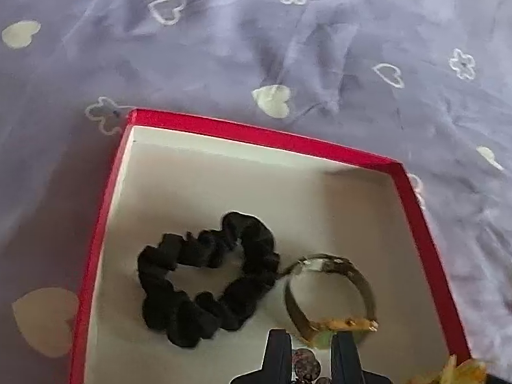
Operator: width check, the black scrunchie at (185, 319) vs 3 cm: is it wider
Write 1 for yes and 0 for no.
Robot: 1
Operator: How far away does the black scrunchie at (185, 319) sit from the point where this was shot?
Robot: 186 mm
